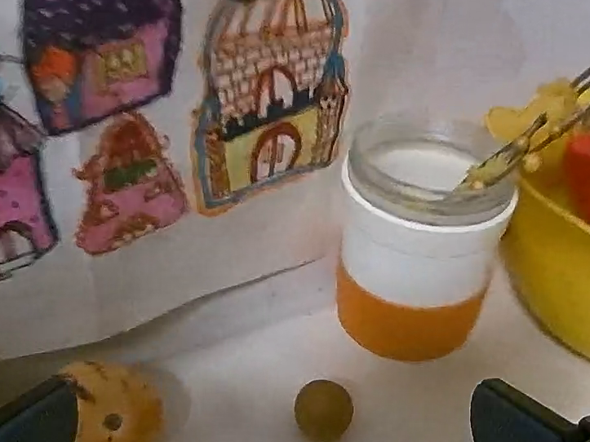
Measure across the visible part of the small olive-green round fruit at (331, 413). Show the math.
True span ~ 2.7 cm
Endpoints: (294, 413), (354, 413)
Span in pixels = 354 - 294 = 60 px
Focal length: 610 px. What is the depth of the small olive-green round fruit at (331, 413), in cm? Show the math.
Distance from the camera = focal length * true span / span in pixels = 610 * 2.7 / 60 = 27.4 cm
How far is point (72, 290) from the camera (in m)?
0.25
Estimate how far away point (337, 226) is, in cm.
32.9
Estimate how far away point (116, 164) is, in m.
0.23
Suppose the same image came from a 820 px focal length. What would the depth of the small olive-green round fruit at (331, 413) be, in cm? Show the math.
Distance from the camera = focal length * true span / span in pixels = 820 * 2.7 / 60 = 36.9 cm
